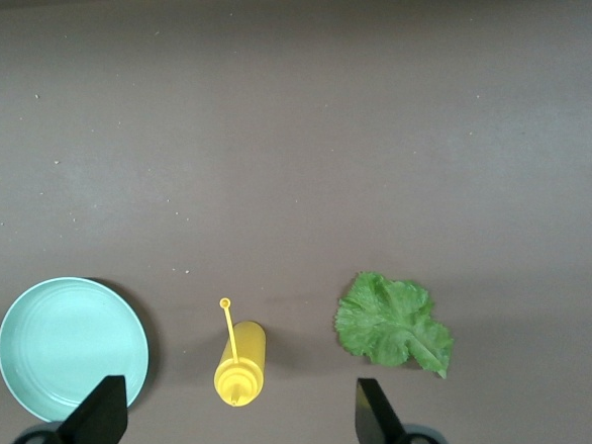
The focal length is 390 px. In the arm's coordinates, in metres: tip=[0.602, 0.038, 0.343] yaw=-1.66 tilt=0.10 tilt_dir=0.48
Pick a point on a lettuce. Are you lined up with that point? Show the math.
Lettuce: at (386, 324)
Going straight down, the gripper lands at: (274, 280)
Error right in the picture ≈ 0.142 m
Error up in the picture ≈ -0.056 m
Picture right, in the arm's axes = (cos(yaw), sin(yaw)) = (cos(-1.66), sin(-1.66)) = (-0.089, -0.996)
Picture up, in the arm's axes = (-sin(yaw), cos(yaw)) = (0.996, -0.089)
Move = error right × picture right + error up × picture up = 0.142 × (-0.089, -0.996) + (-0.056) × (0.996, -0.089) = (-0.068, -0.136) m
Target = tip + move = (0.602, 0.038) + (-0.068, -0.136) = (0.534, -0.098) m
Distance to move = √((-0.068)² + (-0.136)²) = 0.152 m
Lined up (within 0.02 m)? 0.152 ≥ 0.02, so no
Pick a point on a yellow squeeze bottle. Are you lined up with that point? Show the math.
Yellow squeeze bottle: at (240, 369)
Going straight down, the gripper lands at: (274, 280)
Error right in the picture ≈ -0.027 m
Error up in the picture ≈ -0.066 m
Picture right, in the arm's axes = (cos(yaw), sin(yaw)) = (cos(-1.66), sin(-1.66)) = (-0.089, -0.996)
Picture up, in the arm's axes = (-sin(yaw), cos(yaw)) = (0.996, -0.089)
Move = error right × picture right + error up × picture up = -0.027 × (-0.089, -0.996) + (-0.066) × (0.996, -0.089) = (-0.063, 0.033) m
Target = tip + move = (0.602, 0.038) + (-0.063, 0.033) = (0.539, 0.071) m
Distance to move = √((-0.063)² + 0.033²) = 0.071 m
Lined up (within 0.02 m)? 0.071 ≥ 0.02, so no
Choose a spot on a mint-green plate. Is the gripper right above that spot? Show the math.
Mint-green plate: at (70, 333)
Going straight down, the gripper lands at: (274, 280)
Error right in the picture ≈ -0.275 m
Error up in the picture ≈ -0.069 m
Picture right, in the arm's axes = (cos(yaw), sin(yaw)) = (cos(-1.66), sin(-1.66)) = (-0.089, -0.996)
Picture up, in the arm's axes = (-sin(yaw), cos(yaw)) = (0.996, -0.089)
Move = error right × picture right + error up × picture up = -0.275 × (-0.089, -0.996) + (-0.069) × (0.996, -0.089) = (-0.044, 0.280) m
Target = tip + move = (0.602, 0.038) + (-0.044, 0.280) = (0.558, 0.318) m
Distance to move = √((-0.044)² + 0.280²) = 0.283 m
Lined up (within 0.02 m)? 0.283 ≥ 0.02, so no
